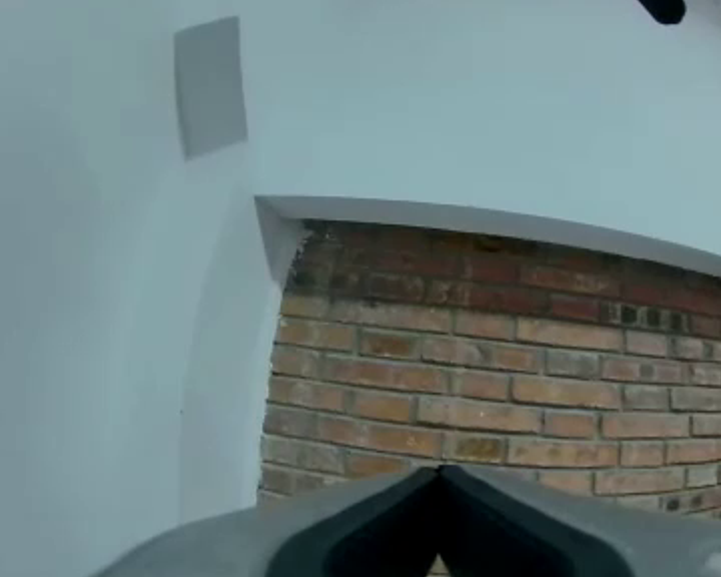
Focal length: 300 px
Relative to the camera, the spot at pixel (x=401, y=379) sits at a depth of 544 mm.
In camera coordinates, the spot at pixel (x=711, y=251) has a depth of 330 mm.
Taking depth into account, the spot at pixel (x=401, y=379) and the spot at pixel (x=711, y=251) are 666 mm apart.
Looking through the camera, the spot at pixel (x=567, y=469) is about 413 mm away.
From where the picture was taken, the spot at pixel (x=483, y=441) is about 472 mm away.
